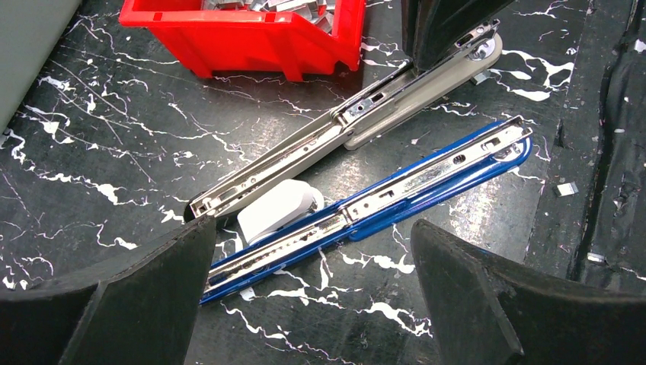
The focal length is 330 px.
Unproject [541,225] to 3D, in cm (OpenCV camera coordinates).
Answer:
(16.2, 2.9, 23.5)

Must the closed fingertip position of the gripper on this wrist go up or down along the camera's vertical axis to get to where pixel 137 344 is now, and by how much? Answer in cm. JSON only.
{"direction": "down", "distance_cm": 2.5}

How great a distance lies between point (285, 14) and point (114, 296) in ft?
0.666

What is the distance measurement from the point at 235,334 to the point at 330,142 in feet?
0.537

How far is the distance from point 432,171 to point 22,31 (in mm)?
408

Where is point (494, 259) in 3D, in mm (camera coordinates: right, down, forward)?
(52, 22, 96)

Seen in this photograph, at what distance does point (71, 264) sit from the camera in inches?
11.47

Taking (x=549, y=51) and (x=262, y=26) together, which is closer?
(x=262, y=26)

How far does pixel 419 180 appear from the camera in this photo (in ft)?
0.742

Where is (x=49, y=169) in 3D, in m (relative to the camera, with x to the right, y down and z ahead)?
(-0.265, -0.016, 0.323)

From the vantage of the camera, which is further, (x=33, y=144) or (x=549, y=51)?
(x=33, y=144)

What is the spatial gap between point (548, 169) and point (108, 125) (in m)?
0.390

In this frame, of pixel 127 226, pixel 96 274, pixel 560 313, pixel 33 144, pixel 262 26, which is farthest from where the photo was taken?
pixel 33 144

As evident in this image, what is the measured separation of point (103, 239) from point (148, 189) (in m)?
0.059

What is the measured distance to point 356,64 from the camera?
0.258 metres

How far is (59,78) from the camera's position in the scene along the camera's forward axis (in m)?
0.351

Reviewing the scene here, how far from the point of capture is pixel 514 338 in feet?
0.237

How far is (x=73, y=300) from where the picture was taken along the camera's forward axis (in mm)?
64

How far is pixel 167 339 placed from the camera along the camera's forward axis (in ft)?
0.341

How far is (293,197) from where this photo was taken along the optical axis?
0.721 ft

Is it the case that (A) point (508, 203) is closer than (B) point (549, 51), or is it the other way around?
(A) point (508, 203)

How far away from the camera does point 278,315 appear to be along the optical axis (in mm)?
248

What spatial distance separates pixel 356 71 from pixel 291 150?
96mm

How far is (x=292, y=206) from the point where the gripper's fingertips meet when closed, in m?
0.072

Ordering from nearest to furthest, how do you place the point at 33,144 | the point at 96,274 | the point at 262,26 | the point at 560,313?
the point at 560,313 < the point at 96,274 < the point at 262,26 < the point at 33,144

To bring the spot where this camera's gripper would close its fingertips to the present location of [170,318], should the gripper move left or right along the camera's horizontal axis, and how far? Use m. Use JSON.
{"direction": "left", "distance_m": 0.045}

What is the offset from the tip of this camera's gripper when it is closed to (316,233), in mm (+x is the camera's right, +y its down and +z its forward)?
(2, 17, 87)
